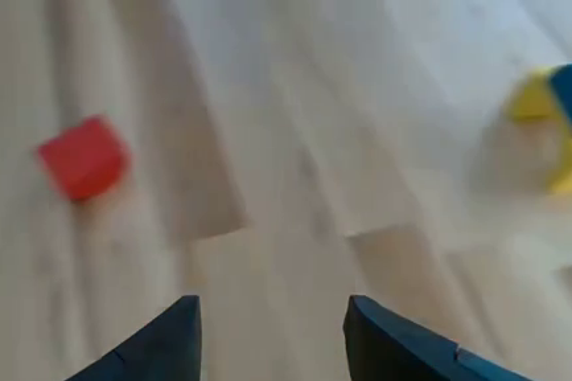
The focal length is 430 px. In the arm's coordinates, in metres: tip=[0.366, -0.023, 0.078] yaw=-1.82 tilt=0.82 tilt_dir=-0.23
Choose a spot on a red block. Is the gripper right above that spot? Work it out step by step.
Red block: pixel (86, 159)
Spot straight below the gripper: (265, 371)
Error right in the image ≈ -0.085 m
Error up in the image ≈ 0.096 m
Image right, in the arm's axes = (cos(yaw), sin(yaw)) = (cos(-1.82), sin(-1.82)) = (-0.247, -0.969)
Image up, in the arm's axes = (-sin(yaw), cos(yaw)) = (0.969, -0.247)
Move = error right · image right + error up · image up = -0.085 · (-0.247, -0.969) + 0.096 · (0.969, -0.247) = (0.114, 0.059) m
Goal = tip + move = (0.366, -0.023) + (0.114, 0.059) = (0.480, 0.036) m
Distance to move = √(0.114² + 0.059²) = 0.128 m
Lined up (within 0.02 m)? 0.128 ≥ 0.02, so no
